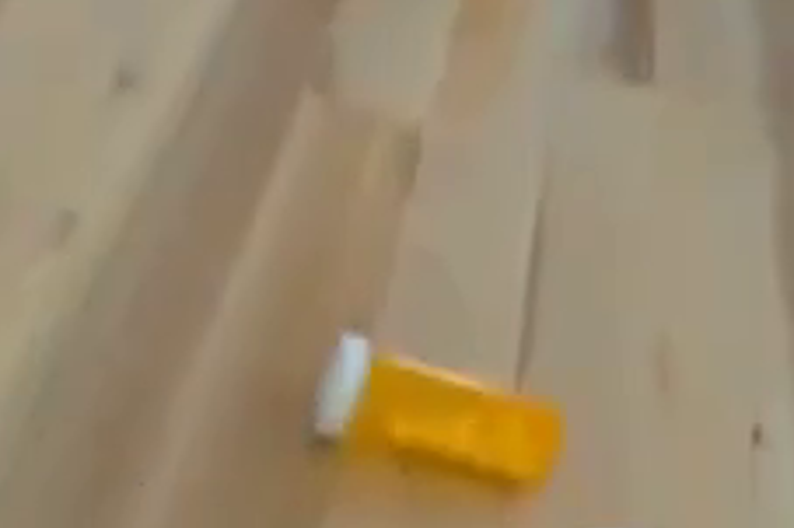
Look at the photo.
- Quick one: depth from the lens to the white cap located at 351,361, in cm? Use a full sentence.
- The white cap located at 351,361 is at a depth of 29.2 centimeters.
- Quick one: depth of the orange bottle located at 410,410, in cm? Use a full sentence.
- The orange bottle located at 410,410 is at a depth of 29.2 centimeters.
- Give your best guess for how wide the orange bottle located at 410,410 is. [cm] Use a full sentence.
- Measured across, the orange bottle located at 410,410 comes to 2.4 centimeters.
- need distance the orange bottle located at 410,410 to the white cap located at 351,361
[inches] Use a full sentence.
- The white cap located at 351,361 lies at a distance from the orange bottle located at 410,410 of about 0.8 inches.
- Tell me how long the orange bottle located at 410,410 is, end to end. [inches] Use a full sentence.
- The overall length of the orange bottle located at 410,410 works out to 2.5 inches.
